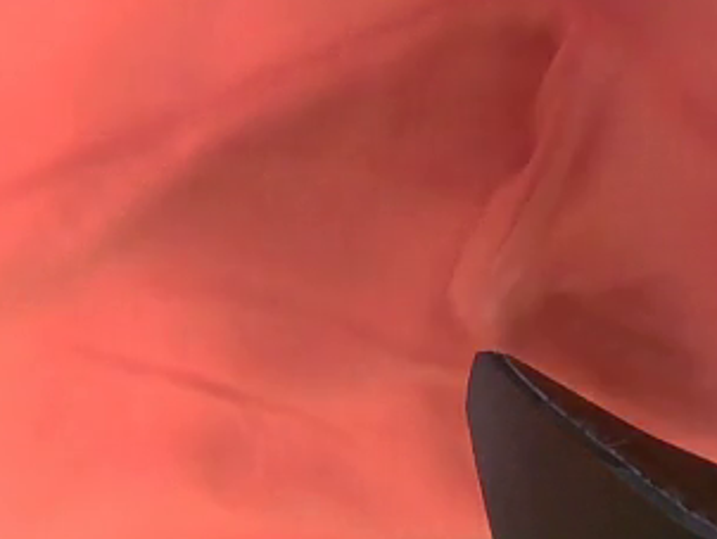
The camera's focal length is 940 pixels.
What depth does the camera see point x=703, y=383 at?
18.2 centimeters.
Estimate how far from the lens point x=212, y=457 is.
21.3 centimeters.
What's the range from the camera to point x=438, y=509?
20.8 centimeters.
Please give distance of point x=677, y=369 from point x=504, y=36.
7.0 centimeters.
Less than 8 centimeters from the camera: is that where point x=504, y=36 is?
No.
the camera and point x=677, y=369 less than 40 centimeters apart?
Yes.
